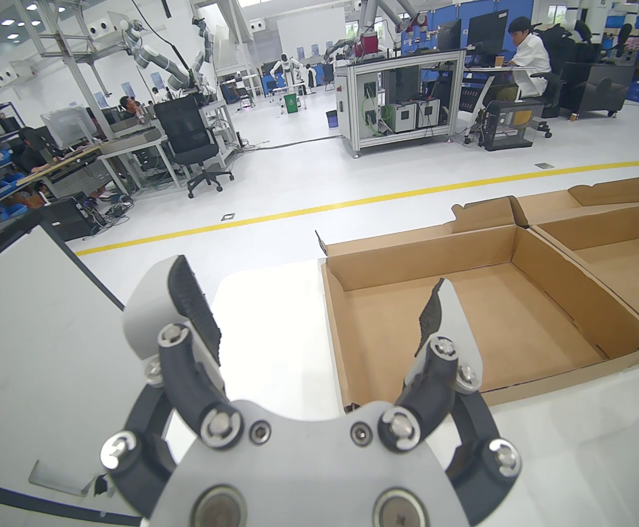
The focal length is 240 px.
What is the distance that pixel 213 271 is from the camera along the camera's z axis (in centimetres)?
174.6

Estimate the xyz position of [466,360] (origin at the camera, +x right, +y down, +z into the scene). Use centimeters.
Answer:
(5.6, 3.4, 8.4)

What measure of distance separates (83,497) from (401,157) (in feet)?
10.40

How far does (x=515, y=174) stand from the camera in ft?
6.70

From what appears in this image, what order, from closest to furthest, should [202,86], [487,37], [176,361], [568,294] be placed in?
1. [176,361]
2. [568,294]
3. [487,37]
4. [202,86]

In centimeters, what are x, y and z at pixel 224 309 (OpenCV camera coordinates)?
(-15.6, 7.7, 42.9)

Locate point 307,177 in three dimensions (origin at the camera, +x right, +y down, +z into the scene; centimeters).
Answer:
(-4.3, -101.4, 270.8)

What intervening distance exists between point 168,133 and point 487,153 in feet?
11.83

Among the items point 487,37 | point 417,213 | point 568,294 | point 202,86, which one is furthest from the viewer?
point 202,86

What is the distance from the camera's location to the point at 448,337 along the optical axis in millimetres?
89

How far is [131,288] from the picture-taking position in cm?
178.4

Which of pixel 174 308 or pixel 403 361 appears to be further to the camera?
pixel 403 361

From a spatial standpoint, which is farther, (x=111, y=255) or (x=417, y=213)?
(x=111, y=255)

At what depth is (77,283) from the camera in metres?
0.44

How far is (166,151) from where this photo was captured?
3090 mm

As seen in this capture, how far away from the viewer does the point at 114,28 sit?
288.4cm

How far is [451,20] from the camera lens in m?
2.55

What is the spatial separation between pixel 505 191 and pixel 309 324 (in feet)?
7.50

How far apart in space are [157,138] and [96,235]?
4.646ft

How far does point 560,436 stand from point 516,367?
76mm

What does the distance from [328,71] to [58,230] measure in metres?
6.24

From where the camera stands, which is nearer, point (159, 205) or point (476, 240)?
point (476, 240)

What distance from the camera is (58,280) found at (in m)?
0.41
